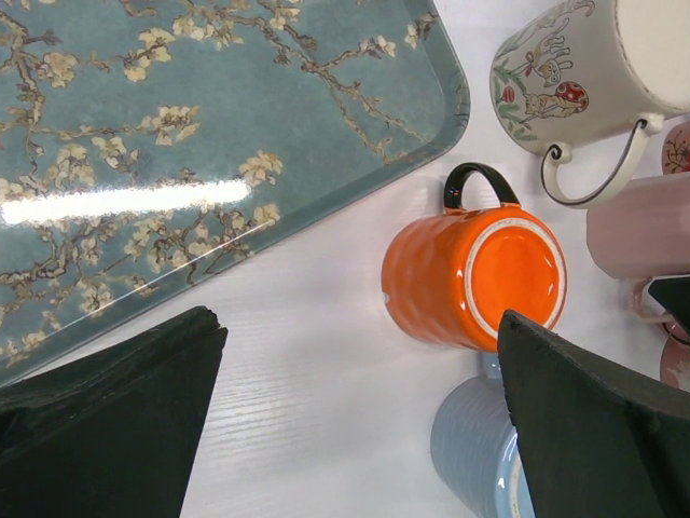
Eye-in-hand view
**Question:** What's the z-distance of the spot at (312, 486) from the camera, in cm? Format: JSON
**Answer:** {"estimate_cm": 29.6}

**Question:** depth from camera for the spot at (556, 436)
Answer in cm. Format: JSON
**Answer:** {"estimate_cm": 9.6}

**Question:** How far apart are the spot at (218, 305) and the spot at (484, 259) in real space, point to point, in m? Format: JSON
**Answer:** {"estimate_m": 0.155}

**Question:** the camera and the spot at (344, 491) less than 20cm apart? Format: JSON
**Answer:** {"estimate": false}

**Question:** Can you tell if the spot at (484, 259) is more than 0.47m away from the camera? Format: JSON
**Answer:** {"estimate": false}

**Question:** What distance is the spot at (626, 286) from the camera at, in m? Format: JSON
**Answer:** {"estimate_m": 0.397}

